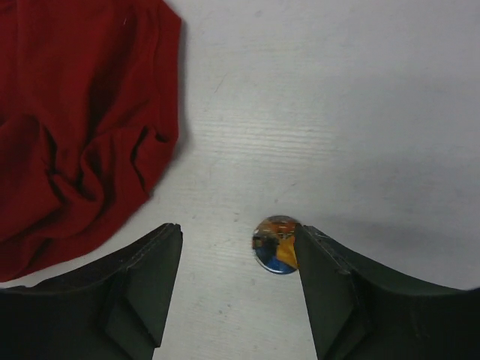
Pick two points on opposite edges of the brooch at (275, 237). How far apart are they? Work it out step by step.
Actual size ≈ 4.1 cm
Edges: (274, 272), (276, 216)
Size in the image = √((276 - 274)² + (272 - 216)²) = 56 px
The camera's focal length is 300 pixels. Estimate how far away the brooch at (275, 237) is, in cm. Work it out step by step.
Depth = focal length × actual size / size in the image = 300 × 4.1 / 56 = 22.0 cm
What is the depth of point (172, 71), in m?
0.24
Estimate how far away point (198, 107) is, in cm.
23.9
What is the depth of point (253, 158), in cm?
22.7
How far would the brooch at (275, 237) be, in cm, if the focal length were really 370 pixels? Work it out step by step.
Depth = focal length × actual size / size in the image = 370 × 4.1 / 56 = 27.1 cm
